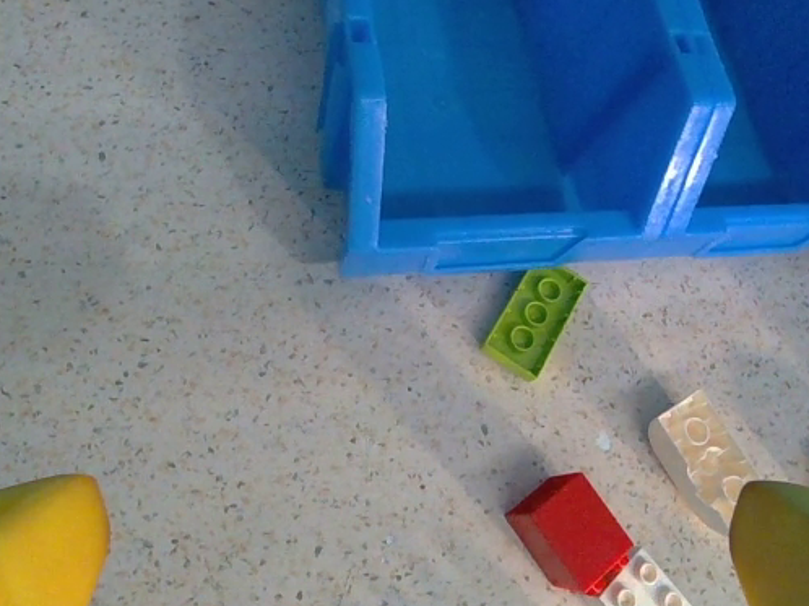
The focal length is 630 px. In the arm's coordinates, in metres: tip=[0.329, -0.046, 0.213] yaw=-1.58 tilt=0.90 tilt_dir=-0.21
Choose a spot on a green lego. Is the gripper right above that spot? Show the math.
Green lego: at (522, 340)
Spot straight below the gripper: (305, 538)
Gap right in the picture ≈ 0.102 m
Gap up in the picture ≈ 0.094 m
Picture right, in the arm's axes = (cos(yaw), sin(yaw)) = (cos(-1.58), sin(-1.58)) = (-0.009, -1.000)
Picture up, in the arm's axes = (-sin(yaw), cos(yaw)) = (1.000, -0.009)
Move = gap right × picture right + gap up × picture up = 0.102 × (-0.009, -1.000) + 0.094 × (1.000, -0.009) = (0.093, -0.103) m
New position = tip + move = (0.329, -0.046) + (0.093, -0.103) = (0.422, -0.149) m
Distance to move = √(0.093² + (-0.103)²) = 0.139 m
Lined up (within 0.02 m)? 0.139 ≥ 0.02, so no
